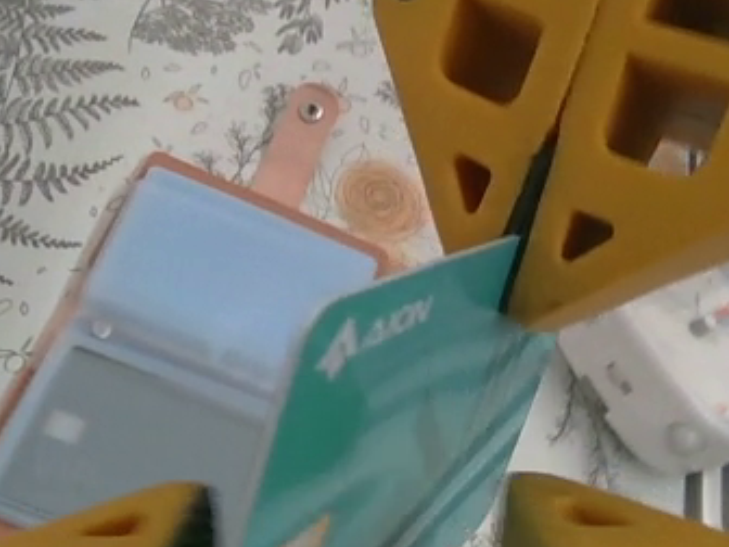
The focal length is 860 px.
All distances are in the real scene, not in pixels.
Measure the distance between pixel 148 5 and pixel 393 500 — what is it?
341mm

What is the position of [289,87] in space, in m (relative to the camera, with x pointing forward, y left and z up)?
(0.380, 0.034, 0.084)

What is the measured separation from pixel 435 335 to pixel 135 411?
0.223m

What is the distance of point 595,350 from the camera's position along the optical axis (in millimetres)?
327

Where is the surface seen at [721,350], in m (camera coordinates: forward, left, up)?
(0.343, -0.140, -0.030)

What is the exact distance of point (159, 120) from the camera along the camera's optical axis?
351 mm

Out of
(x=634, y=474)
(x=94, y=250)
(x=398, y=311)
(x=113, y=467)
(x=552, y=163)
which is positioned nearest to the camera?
(x=398, y=311)

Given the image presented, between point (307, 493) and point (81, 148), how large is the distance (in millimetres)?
295

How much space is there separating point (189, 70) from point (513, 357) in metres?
0.294

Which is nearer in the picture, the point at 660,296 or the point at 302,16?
the point at 660,296

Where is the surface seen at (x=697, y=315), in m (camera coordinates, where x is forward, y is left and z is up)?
(0.347, -0.133, -0.016)

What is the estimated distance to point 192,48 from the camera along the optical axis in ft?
1.226

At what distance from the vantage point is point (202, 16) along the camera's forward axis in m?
0.385

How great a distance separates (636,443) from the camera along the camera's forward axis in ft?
1.076

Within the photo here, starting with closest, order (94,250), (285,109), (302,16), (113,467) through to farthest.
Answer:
(113,467) < (94,250) < (285,109) < (302,16)

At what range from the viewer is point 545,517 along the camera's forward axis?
8.2cm

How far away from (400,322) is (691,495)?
0.310m

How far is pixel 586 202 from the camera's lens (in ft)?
0.296

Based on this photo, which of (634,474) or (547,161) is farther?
(634,474)

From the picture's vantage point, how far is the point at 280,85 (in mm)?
379

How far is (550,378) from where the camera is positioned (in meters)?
0.346

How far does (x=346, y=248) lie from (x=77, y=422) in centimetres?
12.4

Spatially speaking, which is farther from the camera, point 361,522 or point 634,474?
point 634,474
